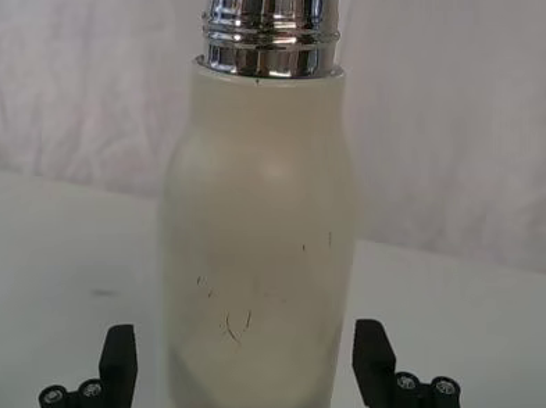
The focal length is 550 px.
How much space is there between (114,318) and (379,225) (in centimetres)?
28.6

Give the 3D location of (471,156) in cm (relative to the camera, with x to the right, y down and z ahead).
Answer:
(17.8, -4.4, 50.7)

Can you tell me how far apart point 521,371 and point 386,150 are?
0.23 m

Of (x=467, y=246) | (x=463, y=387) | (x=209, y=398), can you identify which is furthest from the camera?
(x=467, y=246)

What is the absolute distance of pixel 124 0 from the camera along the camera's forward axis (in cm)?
53.5

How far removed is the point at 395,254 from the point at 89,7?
1.288 ft

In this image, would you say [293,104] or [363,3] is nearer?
[293,104]

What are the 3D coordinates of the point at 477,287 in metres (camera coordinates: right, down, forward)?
(0.160, 0.065, 0.451)

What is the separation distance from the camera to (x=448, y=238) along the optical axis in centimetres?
54.2

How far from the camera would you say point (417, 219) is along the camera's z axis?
0.54m

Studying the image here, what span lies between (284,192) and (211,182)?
0.02 m

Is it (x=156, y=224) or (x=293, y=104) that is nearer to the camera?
(x=293, y=104)

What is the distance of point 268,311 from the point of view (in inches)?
6.40

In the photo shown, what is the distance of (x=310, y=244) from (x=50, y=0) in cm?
52.1

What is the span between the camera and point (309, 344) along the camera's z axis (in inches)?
7.02

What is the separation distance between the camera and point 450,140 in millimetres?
507

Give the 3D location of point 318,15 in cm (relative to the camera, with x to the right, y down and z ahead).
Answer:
(1.2, -5.1, 14.7)

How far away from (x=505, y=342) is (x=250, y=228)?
300 millimetres

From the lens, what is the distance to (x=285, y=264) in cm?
15.8

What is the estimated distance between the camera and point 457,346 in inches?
14.98

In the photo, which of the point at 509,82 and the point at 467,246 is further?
the point at 467,246

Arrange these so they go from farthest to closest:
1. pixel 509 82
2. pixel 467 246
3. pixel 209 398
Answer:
pixel 467 246 > pixel 509 82 > pixel 209 398

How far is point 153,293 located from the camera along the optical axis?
0.40 m
